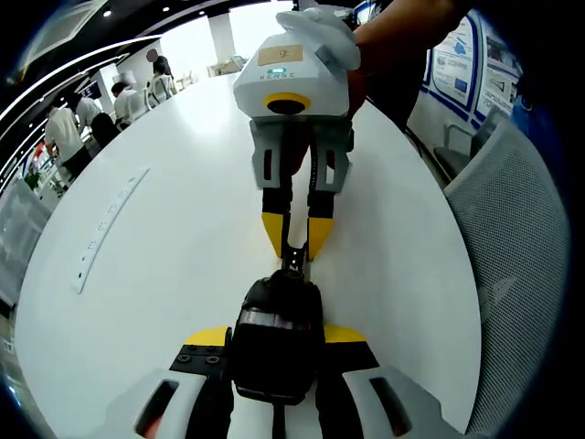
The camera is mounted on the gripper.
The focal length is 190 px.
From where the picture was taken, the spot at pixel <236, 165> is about 293 mm away.
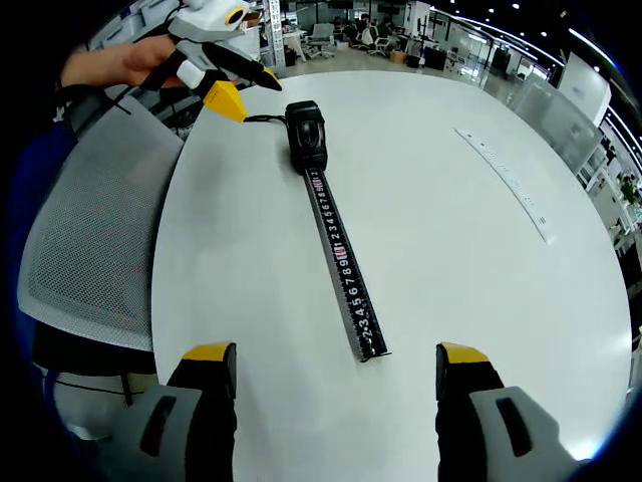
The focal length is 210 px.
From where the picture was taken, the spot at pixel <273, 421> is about 140 mm away.
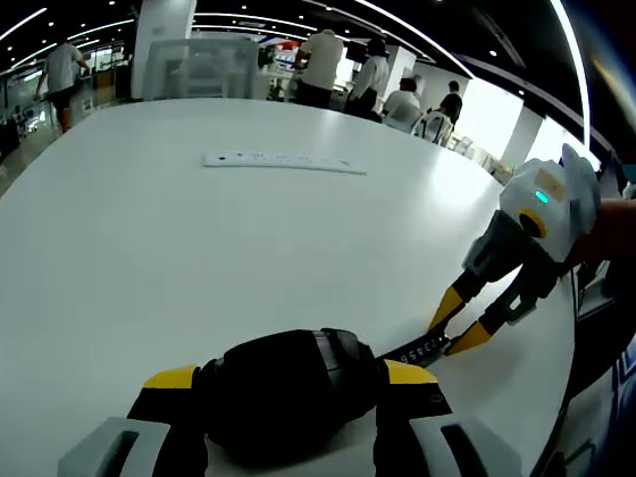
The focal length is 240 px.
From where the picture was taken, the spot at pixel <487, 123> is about 3645 mm away.
